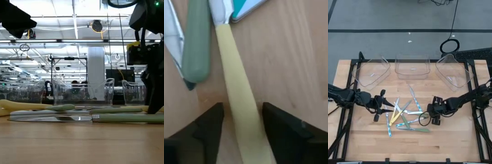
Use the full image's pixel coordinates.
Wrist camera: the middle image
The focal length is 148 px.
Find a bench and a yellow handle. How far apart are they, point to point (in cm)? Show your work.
Bench: at (295, 59), depth: about 8.6 cm
Yellow handle: at (238, 109), depth: about 8.0 cm
Gap across the image: about 4.4 cm
Depth gap = 8.6 - 8.0 = 0.6 cm
Straight-line distance = sqrt(gap across the image^2 + depth gap^2) = sqrt(4.4^2 + 0.6^2) = 4.4 cm
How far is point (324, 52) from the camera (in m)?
0.090
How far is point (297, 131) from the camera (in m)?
0.063
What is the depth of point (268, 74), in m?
0.085
